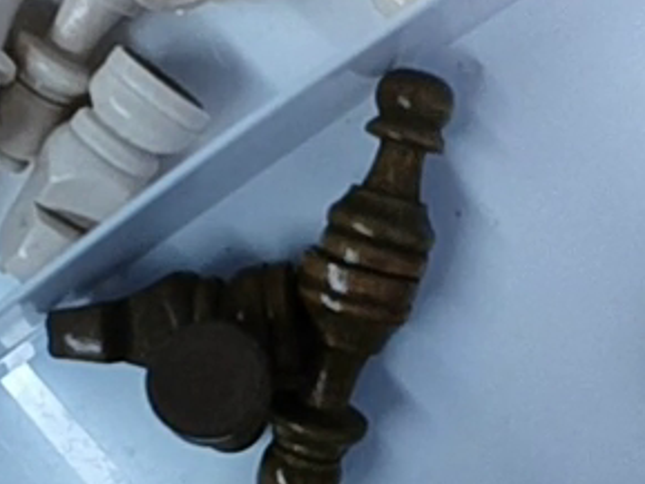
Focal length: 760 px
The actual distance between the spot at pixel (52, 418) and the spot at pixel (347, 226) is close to 6.1 cm.
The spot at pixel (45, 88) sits 10.3 cm from the camera.
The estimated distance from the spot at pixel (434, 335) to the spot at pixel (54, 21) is 7.3 cm.
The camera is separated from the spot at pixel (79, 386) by 11.8 cm.
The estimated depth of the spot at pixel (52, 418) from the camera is 11.9 cm.
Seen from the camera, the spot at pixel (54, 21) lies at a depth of 10.4 cm.
